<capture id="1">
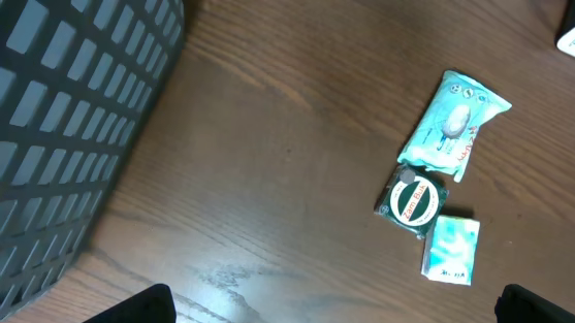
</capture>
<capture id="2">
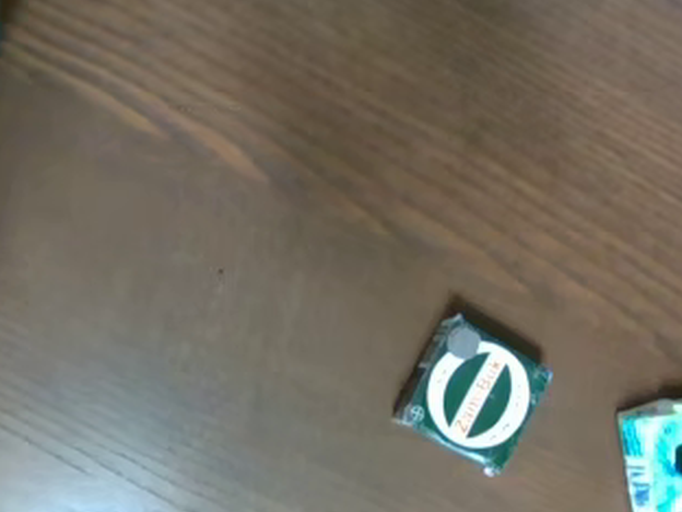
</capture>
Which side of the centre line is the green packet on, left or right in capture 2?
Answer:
right
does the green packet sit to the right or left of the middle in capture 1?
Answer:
right
